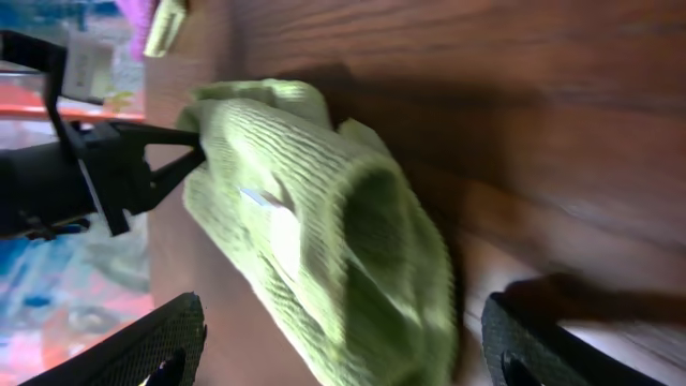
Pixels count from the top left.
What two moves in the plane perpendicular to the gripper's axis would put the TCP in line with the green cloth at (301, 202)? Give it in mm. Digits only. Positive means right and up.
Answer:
(-11, 27)
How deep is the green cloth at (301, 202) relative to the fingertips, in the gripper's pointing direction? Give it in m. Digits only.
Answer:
0.018
